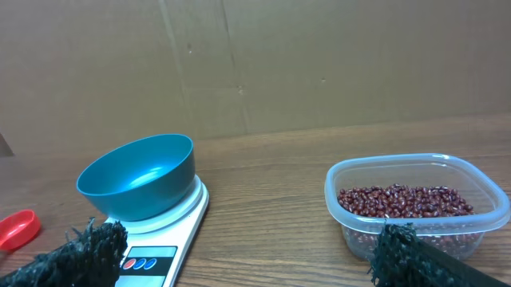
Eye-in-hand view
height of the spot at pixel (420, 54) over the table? 137 millimetres
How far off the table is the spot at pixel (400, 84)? 81 millimetres
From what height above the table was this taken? 257 millimetres
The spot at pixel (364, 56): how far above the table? 148 millimetres
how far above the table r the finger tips 186 millimetres
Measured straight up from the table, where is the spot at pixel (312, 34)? 207 millimetres
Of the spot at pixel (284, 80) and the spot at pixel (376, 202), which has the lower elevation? the spot at pixel (376, 202)
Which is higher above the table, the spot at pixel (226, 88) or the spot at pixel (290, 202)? the spot at pixel (226, 88)
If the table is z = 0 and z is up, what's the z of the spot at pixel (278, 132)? 0 millimetres
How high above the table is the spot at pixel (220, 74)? 155 millimetres
